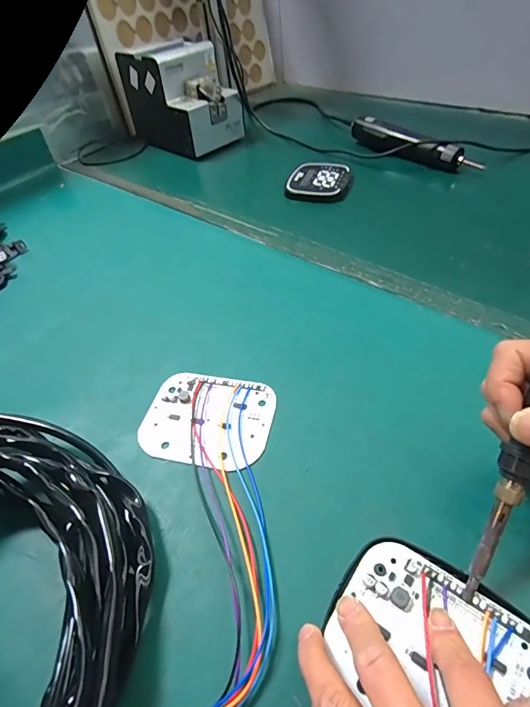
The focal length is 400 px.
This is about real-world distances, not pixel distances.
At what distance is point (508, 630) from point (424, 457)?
107mm

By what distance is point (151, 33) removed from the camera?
0.77 metres

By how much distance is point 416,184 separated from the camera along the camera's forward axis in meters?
0.63

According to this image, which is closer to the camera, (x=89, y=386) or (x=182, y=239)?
(x=89, y=386)

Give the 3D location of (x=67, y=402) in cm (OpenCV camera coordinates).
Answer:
(-17.3, 4.3, 34.7)

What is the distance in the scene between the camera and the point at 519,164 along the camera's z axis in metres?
0.59

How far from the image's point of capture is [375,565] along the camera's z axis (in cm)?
23.5

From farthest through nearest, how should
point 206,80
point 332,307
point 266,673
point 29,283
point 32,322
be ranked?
point 206,80 → point 29,283 → point 32,322 → point 332,307 → point 266,673

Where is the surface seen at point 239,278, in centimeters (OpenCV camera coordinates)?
(-3.0, -8.7, 45.9)

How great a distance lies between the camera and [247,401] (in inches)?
13.02

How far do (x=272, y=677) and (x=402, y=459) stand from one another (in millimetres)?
155

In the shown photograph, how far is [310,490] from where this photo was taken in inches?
10.82

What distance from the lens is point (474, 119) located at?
0.74 meters

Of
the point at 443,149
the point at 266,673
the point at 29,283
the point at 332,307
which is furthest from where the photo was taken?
the point at 443,149

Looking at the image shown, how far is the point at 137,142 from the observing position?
0.80 m

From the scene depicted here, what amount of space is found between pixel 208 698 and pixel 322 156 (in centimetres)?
71.1

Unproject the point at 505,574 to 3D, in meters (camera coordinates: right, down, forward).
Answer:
(0.144, 0.132, 0.237)

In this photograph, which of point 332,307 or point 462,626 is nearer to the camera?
point 462,626

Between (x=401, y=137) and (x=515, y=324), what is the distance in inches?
16.65

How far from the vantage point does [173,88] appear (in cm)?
67.1

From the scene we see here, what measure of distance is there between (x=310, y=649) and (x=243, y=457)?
127mm

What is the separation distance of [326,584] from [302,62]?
116.2 centimetres

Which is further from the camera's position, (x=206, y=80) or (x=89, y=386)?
(x=206, y=80)
